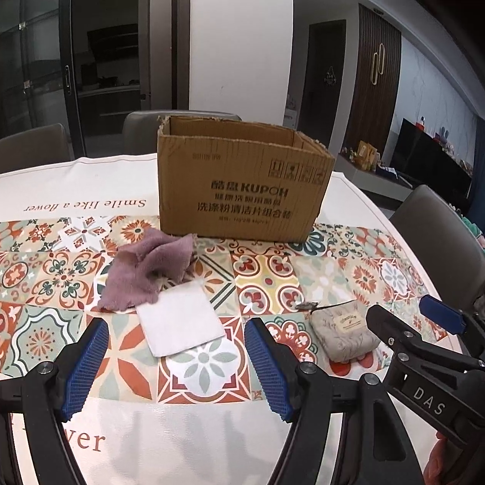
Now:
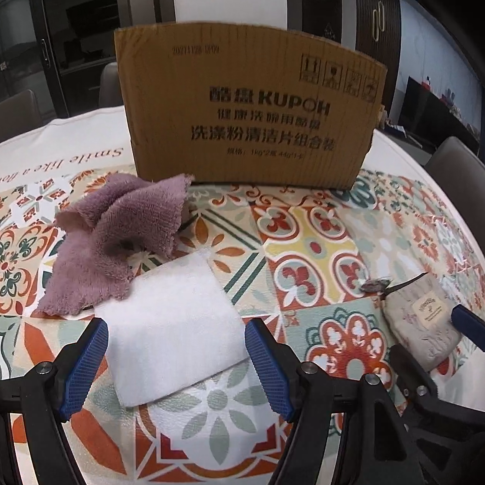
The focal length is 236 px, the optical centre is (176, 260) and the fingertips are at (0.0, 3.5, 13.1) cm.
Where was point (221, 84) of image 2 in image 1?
[219, 179]
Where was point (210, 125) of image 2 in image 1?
[210, 203]
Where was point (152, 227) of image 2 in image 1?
[173, 265]
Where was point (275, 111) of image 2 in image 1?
[250, 195]
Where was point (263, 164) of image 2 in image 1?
[241, 227]
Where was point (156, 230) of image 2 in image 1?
[175, 266]
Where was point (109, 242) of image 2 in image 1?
[148, 271]
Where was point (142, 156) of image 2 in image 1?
[165, 217]
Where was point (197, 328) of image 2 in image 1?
[194, 320]
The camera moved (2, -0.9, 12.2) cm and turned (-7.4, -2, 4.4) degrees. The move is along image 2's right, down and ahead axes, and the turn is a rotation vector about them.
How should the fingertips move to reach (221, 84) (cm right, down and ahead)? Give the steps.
In image 1: (219, 179)
Lens distortion: too large to triangulate
Depth by eye ≈ 13.6 cm
Right of the camera ≈ 3.3 cm
Down from the camera ≈ -12.9 cm
From the fingertips = (right, down, depth) − fingertips = (3.3, -12.9, 13.6) − (0.0, 3.5, 13.1) = (3.3, -16.4, 0.5) cm
Between the fingers? no
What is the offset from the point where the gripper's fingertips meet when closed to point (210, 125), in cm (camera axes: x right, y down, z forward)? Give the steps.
In image 1: (210, 203)
Lens distortion: too large to triangulate
Depth by eye ≈ 16.6 cm
Right of the camera ≈ 2.7 cm
Down from the camera ≈ -10.8 cm
From the fingertips = (right, down, depth) − fingertips = (2.7, -10.8, 16.6) − (0.0, 3.5, 13.1) = (2.7, -14.3, 3.5) cm
Between the fingers? no
